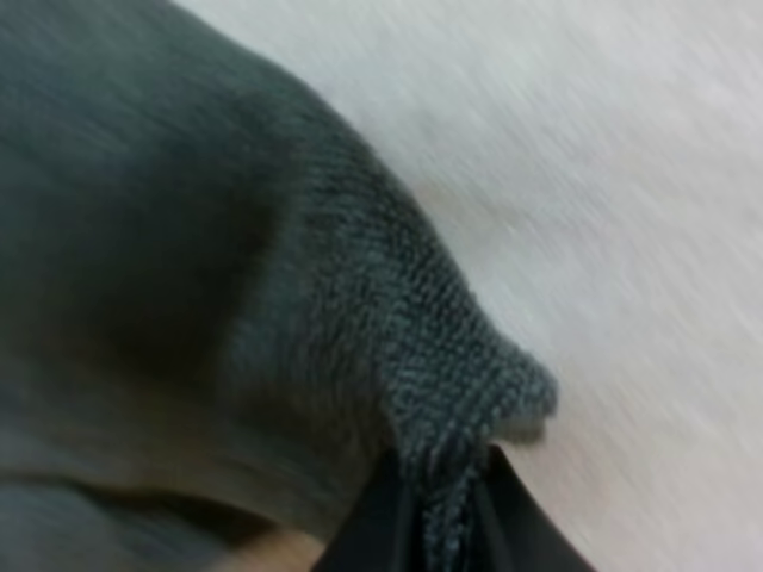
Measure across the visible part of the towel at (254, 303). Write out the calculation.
Actual size ≈ 14.4 cm
Endpoints: (210, 498), (305, 86)
Apparent size = √((305 - 210)² + (498 - 86)²) = 423 px
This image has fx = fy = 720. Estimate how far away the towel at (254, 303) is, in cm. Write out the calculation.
Depth = focal length × actual size / apparent size = 720 × 14.4 / 423 = 24.5 cm
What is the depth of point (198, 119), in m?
0.238
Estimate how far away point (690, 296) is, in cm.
31.1
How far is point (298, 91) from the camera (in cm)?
25.3
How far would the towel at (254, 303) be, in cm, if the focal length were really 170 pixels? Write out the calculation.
Depth = focal length × actual size / apparent size = 170 × 14.4 / 423 = 5.8 cm
